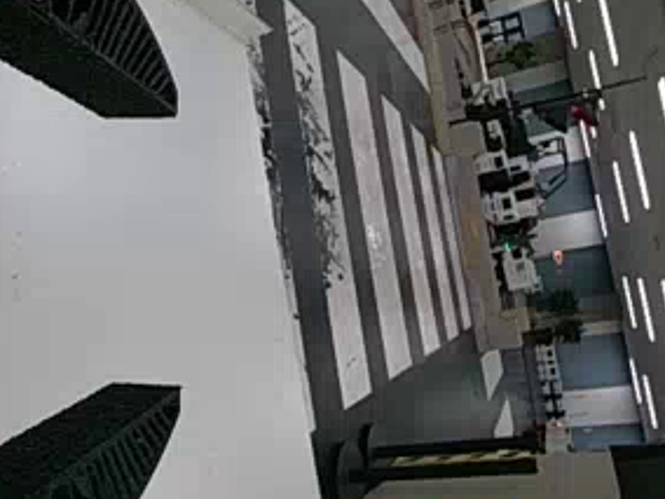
Which of point (528, 176) and point (579, 385) is the camera farther from? point (579, 385)
please estimate depth for point (586, 97) 5.85 meters
How far into the scene is point (265, 333), counting from the camera? 0.66 meters
Looking at this photo, is point (354, 120) farther from the camera than point (36, 207)? yes
